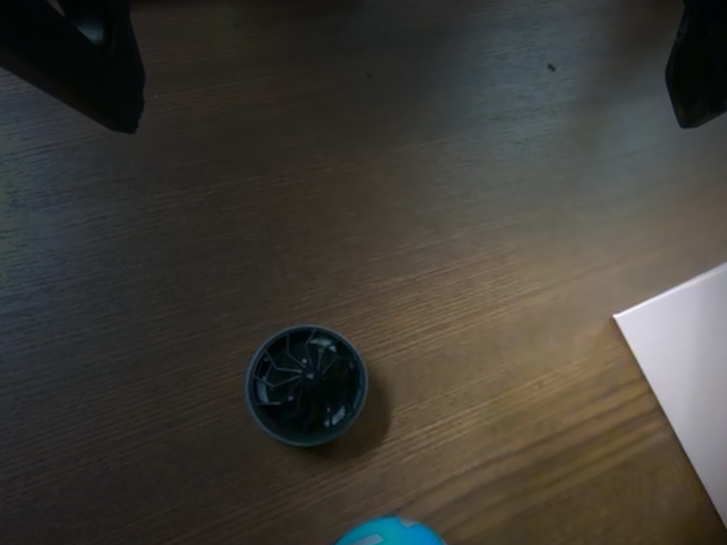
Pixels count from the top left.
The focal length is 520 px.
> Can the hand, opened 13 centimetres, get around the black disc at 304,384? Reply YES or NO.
YES
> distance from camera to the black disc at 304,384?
approx. 23 centimetres
